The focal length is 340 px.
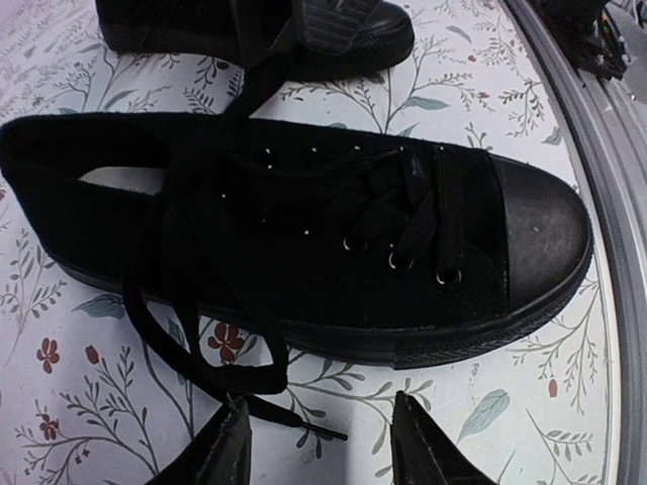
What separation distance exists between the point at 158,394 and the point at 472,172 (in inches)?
5.99

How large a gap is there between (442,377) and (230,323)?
0.09 metres

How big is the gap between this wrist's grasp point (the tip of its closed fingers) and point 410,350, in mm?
35

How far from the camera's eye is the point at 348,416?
121 millimetres

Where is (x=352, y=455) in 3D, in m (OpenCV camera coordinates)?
(0.012, 0.084, 0.114)

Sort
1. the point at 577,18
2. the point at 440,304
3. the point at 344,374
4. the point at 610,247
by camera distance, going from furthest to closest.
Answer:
1. the point at 577,18
2. the point at 610,247
3. the point at 344,374
4. the point at 440,304

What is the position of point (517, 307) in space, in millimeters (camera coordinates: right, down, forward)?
(66, 23, 101)

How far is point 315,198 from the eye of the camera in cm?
10.9

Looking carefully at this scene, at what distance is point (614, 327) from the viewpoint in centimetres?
13.3

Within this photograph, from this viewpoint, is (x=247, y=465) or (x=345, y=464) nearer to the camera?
(x=247, y=465)

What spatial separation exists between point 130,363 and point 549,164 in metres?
0.25

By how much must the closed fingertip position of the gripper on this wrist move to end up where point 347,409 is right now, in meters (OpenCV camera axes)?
(0.010, 0.015, 0.028)

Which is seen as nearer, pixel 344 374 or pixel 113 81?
pixel 344 374

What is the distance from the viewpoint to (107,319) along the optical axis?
0.14m

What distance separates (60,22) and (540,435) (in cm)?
55.5

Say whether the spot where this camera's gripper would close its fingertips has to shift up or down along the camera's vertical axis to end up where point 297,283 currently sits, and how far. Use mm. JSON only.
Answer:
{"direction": "up", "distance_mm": 37}

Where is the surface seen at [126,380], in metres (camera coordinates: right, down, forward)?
(-0.083, 0.062, 0.124)

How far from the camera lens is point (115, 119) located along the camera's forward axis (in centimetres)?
10.6

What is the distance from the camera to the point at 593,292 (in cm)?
14.1

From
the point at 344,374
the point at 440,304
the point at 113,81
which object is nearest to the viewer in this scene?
the point at 440,304

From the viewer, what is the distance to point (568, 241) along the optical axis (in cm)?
10.4

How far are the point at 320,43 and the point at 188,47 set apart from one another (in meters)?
0.17

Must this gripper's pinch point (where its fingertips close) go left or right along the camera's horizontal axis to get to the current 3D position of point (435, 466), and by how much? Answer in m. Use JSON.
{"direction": "right", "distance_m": 0.023}

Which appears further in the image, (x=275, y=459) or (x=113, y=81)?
(x=113, y=81)

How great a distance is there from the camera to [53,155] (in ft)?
0.36

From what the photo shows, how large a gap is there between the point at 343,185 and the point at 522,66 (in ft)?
0.73

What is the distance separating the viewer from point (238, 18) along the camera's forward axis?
143 millimetres
